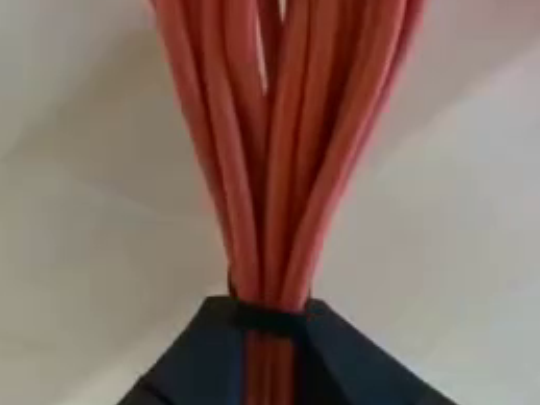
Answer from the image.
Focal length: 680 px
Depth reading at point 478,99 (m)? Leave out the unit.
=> 0.147
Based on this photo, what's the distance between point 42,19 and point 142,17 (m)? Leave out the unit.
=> 0.018
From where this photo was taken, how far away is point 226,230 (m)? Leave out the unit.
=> 0.101
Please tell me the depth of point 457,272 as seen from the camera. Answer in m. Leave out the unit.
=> 0.160
